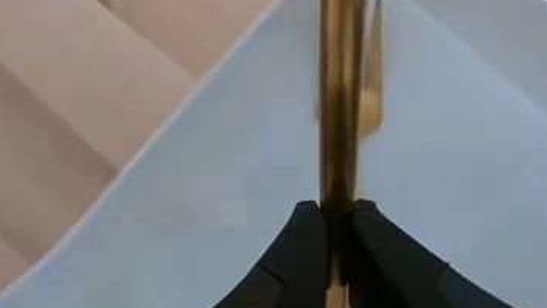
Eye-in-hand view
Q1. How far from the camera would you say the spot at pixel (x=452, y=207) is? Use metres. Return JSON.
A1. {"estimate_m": 0.189}

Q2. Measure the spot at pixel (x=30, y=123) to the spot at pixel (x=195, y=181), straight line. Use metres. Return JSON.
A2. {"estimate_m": 0.066}

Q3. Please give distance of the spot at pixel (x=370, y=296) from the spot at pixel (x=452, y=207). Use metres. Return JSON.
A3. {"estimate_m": 0.116}

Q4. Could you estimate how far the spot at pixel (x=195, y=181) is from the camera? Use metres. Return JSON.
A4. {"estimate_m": 0.192}

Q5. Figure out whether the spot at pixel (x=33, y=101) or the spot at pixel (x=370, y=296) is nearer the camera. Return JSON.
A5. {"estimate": "spot at pixel (x=370, y=296)"}

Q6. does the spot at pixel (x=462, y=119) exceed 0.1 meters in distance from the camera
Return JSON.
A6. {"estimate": true}

